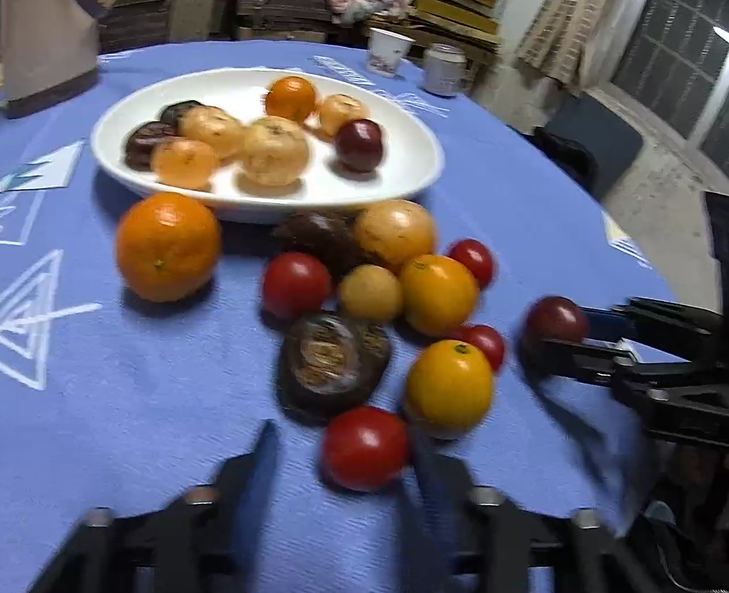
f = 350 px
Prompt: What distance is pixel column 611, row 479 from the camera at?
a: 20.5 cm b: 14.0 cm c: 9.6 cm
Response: b: 14.0 cm

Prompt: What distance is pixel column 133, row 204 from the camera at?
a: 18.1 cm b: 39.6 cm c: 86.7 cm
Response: a: 18.1 cm

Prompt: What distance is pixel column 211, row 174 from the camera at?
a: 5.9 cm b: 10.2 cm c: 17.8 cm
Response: c: 17.8 cm

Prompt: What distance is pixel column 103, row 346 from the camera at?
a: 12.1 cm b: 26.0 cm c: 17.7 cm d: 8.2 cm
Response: a: 12.1 cm

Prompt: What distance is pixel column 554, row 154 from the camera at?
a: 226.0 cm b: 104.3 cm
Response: b: 104.3 cm

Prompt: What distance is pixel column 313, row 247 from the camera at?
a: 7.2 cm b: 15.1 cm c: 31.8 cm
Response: b: 15.1 cm

